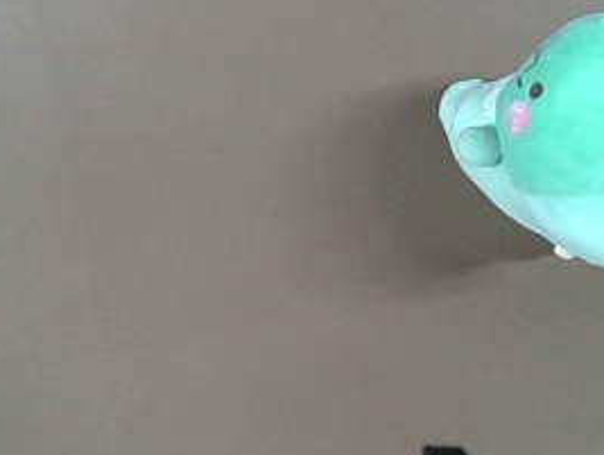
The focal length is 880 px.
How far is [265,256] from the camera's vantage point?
1.966 feet

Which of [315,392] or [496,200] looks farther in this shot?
[315,392]

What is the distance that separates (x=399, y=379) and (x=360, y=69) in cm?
21.6

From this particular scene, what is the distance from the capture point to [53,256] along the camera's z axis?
1.949 feet

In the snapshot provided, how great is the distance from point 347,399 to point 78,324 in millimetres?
194

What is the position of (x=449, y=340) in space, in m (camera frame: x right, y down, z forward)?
(0.099, 0.076, 0.618)

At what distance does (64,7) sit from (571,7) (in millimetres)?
328

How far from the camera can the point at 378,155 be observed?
585 mm

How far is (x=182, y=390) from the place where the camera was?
621 mm

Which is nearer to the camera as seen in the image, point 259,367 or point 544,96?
point 544,96

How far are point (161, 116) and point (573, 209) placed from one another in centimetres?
27.2

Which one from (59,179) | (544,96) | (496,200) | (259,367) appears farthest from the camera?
(259,367)

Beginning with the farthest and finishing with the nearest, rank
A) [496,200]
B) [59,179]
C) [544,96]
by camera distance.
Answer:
[59,179] > [496,200] > [544,96]

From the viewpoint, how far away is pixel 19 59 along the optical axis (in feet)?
1.838

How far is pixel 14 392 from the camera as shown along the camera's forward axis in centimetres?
61.7

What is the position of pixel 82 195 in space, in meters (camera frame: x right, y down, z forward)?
(-0.149, -0.022, 0.584)

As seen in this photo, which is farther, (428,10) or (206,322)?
(206,322)

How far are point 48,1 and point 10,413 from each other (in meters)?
0.291

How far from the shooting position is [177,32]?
0.560 meters

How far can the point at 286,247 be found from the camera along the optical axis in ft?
1.962

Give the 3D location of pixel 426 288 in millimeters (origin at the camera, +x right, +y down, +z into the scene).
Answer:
(83, 40, 608)

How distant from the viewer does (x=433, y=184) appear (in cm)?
59.1

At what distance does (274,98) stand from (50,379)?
25.2cm
